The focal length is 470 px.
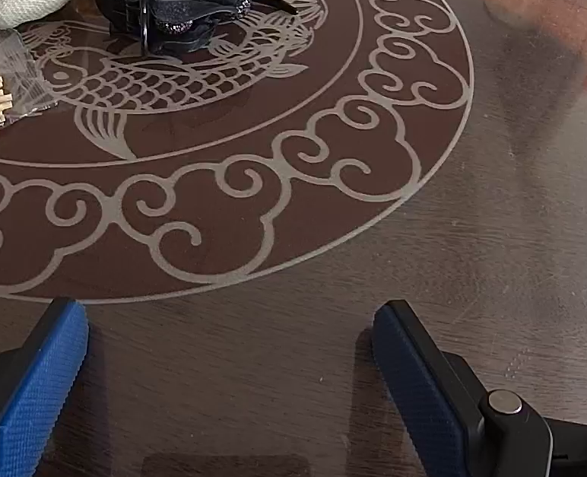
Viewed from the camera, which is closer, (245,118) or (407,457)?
(407,457)

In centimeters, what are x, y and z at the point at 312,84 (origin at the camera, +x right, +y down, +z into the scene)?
(0.8, -5.8, 17.0)

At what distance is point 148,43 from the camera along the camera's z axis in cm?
16.3

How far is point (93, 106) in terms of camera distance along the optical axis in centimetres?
15.3

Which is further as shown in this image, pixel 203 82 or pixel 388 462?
pixel 203 82

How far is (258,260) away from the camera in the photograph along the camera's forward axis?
13.0 centimetres

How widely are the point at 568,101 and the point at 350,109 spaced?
11.7 cm

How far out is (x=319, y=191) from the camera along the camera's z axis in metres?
0.144

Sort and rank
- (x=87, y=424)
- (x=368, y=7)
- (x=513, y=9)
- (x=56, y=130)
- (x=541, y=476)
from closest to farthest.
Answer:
(x=541, y=476)
(x=87, y=424)
(x=56, y=130)
(x=368, y=7)
(x=513, y=9)

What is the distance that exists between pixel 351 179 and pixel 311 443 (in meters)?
0.081

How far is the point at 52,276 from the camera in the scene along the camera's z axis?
0.387 feet

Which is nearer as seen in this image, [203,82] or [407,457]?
[407,457]

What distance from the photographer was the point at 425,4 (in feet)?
0.711

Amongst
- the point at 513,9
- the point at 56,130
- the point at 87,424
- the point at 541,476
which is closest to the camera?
the point at 541,476

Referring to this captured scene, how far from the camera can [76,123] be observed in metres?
0.147

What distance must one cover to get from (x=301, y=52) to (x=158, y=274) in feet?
0.363

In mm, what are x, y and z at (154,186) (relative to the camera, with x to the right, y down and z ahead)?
(-42, -16, 138)

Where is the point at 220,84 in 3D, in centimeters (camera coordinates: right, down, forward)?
(-2.6, -5.7, 16.5)

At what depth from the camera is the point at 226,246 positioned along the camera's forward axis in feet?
0.428

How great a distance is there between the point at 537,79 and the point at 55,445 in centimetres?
23.7

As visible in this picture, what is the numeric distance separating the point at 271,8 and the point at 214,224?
0.391 ft

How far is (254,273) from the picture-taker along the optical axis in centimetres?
12.7

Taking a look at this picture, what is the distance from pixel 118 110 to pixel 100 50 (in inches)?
1.58
